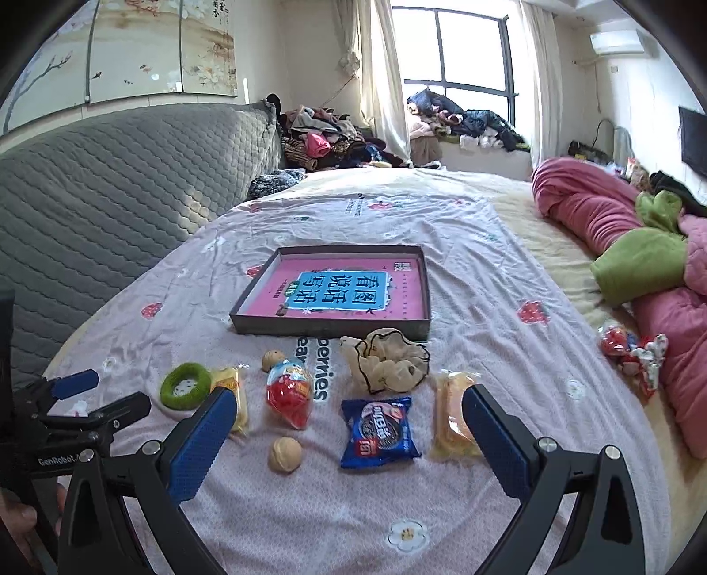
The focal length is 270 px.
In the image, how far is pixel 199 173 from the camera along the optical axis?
901mm

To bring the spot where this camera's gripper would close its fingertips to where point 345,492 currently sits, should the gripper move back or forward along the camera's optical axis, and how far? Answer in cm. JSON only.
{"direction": "forward", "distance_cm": 7.1}

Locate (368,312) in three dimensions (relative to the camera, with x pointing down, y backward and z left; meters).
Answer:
(0.005, -0.419, -0.027)

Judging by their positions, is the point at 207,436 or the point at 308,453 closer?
the point at 207,436

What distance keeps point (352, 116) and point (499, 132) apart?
5.103ft

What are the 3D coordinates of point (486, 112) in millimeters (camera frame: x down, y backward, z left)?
(-2176, -2121, -1496)

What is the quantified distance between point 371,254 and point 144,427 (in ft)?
1.65

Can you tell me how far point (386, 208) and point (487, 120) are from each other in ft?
8.21

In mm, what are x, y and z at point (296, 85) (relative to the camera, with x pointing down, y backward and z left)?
(-2296, -2039, 558)

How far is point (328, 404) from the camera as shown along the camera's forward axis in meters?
0.28

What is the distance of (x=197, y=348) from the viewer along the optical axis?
37.3 centimetres

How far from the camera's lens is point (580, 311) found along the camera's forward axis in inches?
14.52

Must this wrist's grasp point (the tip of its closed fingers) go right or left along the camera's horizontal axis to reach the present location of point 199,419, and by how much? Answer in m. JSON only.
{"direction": "left", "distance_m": 0.055}

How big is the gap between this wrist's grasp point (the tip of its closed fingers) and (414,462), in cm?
14.8

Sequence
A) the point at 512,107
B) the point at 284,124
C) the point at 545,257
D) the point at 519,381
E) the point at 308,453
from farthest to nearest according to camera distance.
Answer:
the point at 512,107, the point at 284,124, the point at 545,257, the point at 519,381, the point at 308,453

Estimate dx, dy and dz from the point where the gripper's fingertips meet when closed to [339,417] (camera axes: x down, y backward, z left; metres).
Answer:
(0.076, -0.139, 0.013)

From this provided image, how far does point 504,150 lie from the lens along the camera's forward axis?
2.16 m

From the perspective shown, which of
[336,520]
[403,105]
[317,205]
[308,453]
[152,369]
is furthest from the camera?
[403,105]

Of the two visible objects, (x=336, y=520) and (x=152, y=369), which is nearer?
(x=336, y=520)

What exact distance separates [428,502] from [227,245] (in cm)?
72.8

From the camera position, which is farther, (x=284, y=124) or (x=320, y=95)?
(x=320, y=95)

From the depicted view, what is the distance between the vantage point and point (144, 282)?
0.55m

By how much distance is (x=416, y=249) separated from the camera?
52.0 centimetres

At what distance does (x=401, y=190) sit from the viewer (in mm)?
1038

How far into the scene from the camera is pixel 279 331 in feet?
1.30

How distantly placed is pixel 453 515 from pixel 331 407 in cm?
17.0

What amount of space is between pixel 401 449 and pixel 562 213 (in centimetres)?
89.8
